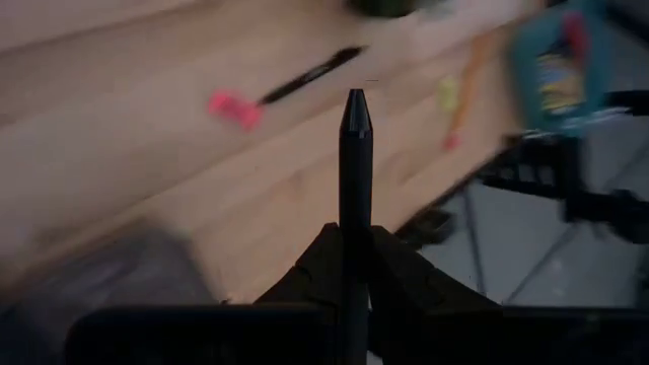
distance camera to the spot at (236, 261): 35 centimeters
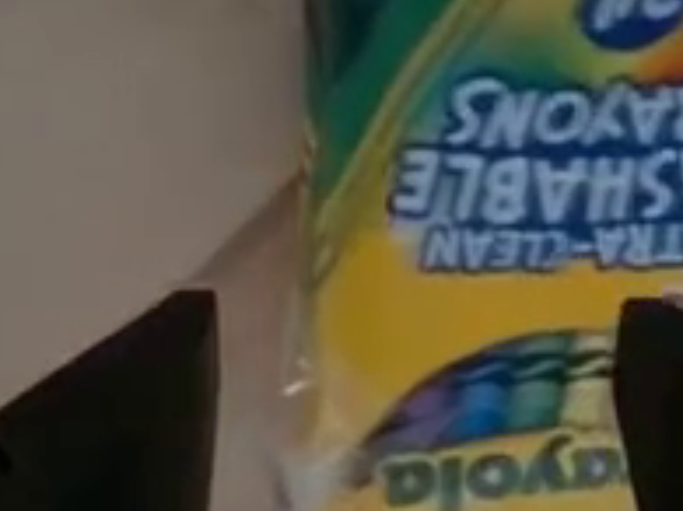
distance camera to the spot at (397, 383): 16 centimeters
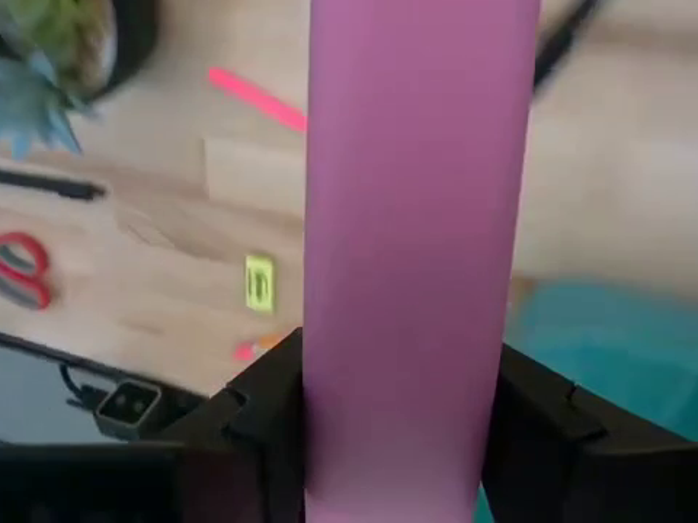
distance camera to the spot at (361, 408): 8 centimeters
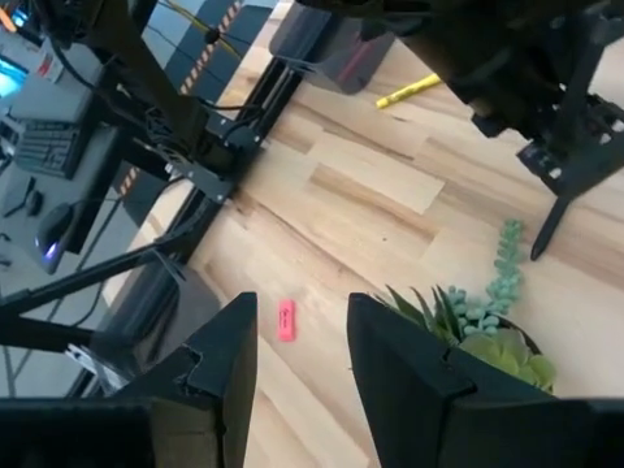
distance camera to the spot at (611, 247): 37 centimeters
